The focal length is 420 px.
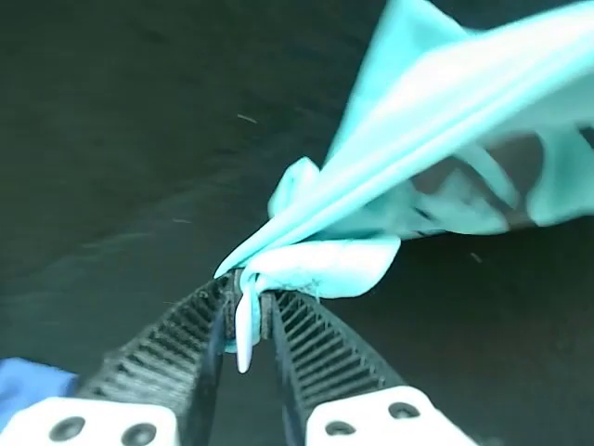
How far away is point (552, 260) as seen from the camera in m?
0.209

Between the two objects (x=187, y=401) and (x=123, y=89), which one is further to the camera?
(x=123, y=89)

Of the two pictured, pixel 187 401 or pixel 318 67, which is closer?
pixel 187 401

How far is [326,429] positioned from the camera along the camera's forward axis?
7.3cm

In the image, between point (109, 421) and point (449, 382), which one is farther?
point (449, 382)

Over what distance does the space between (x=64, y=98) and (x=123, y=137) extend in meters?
0.035

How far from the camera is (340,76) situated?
0.657ft

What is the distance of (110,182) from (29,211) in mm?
51

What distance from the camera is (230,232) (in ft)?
0.732

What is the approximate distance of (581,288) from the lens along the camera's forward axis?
0.211 meters

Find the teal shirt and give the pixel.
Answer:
(445, 103)

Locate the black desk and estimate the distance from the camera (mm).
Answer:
[112, 139], 218 mm

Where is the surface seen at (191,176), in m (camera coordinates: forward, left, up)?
(0.218, 0.049, 0.021)

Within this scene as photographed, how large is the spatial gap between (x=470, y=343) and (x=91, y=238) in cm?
21.1

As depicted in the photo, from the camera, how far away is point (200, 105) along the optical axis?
20.9 centimetres

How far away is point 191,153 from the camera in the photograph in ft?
0.706

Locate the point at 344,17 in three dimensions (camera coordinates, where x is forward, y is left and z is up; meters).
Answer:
(0.194, -0.027, 0.092)

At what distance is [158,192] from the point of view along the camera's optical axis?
0.222m

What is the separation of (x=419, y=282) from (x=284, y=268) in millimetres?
120
